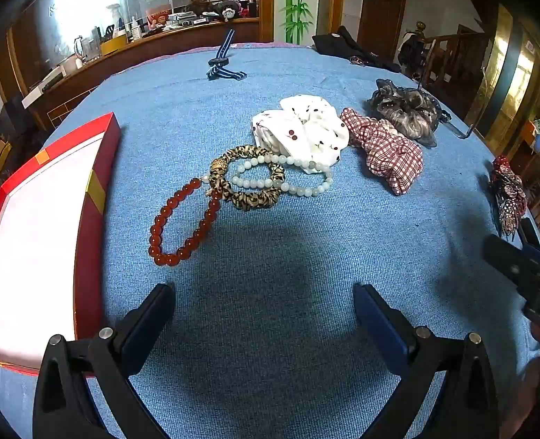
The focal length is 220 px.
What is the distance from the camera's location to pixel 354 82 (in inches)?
12.07

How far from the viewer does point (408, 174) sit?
0.439 ft

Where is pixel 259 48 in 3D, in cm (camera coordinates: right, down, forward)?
(-2.5, -45.9, 44.1)

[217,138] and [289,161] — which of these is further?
[217,138]

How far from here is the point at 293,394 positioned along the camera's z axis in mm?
81

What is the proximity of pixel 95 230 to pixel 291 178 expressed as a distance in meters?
0.154

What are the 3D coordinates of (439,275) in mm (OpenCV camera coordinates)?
(123, 39, 116)

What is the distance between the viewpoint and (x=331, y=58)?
41.0cm

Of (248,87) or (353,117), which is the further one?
(248,87)

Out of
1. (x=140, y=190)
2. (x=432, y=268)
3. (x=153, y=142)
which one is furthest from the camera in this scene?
(x=153, y=142)

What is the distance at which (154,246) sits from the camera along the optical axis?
4.82 inches

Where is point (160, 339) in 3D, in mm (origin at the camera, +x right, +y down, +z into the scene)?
(-60, 66, 93)

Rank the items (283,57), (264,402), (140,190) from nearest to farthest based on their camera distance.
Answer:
(264,402) → (140,190) → (283,57)

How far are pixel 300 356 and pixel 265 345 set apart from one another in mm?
19

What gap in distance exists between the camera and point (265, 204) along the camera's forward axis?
14.0cm

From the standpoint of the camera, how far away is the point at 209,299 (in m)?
0.109

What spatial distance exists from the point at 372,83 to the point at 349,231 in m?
0.360

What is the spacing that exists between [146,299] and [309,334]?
84mm

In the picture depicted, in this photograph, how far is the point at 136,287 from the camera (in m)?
0.109

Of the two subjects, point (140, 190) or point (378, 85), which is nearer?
point (140, 190)

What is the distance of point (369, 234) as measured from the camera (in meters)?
0.134

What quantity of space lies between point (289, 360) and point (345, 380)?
0.110 feet

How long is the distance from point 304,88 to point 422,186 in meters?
0.210
